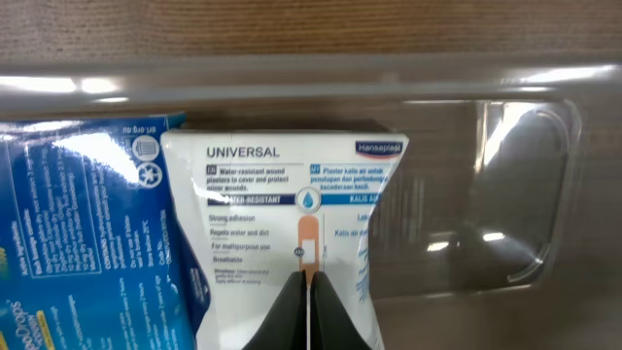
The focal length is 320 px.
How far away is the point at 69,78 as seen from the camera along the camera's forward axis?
0.137m

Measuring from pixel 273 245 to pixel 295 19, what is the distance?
9.9 centimetres

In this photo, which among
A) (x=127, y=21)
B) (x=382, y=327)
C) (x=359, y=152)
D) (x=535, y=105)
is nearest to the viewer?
(x=359, y=152)

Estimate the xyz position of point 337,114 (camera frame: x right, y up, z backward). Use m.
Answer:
(0.012, 0.030, -0.154)

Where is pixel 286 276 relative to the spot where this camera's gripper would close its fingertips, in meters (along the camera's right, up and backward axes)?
(-0.009, -0.003, -0.020)

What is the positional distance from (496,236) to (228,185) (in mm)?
156

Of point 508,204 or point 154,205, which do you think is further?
point 508,204

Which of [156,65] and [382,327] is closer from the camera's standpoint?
[156,65]

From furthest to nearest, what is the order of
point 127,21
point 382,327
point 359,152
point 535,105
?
point 382,327 > point 535,105 > point 127,21 > point 359,152

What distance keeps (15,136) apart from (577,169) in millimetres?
264

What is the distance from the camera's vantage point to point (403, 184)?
6.53 inches

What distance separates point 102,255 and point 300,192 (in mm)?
80

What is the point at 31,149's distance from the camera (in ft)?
0.359

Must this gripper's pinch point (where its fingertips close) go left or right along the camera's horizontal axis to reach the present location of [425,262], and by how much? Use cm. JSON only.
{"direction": "right", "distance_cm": 6.5}

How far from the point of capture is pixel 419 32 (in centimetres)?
14.9

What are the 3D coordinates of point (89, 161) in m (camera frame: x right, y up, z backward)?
(-0.080, 0.005, -0.112)

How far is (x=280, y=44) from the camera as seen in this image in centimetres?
14.3

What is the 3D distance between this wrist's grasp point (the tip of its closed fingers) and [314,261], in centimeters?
1.9

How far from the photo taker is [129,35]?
13.6cm

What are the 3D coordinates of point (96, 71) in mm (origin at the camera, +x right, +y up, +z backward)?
(-95, 46, -138)

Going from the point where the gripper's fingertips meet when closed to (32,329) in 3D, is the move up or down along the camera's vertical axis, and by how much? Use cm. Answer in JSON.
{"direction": "down", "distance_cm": 2.6}

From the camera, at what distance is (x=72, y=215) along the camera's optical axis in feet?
0.376

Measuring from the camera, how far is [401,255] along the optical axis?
0.176 meters

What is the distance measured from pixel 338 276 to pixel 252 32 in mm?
110

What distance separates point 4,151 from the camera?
4.27 inches

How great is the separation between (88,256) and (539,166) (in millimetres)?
221

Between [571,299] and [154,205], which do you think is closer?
[154,205]
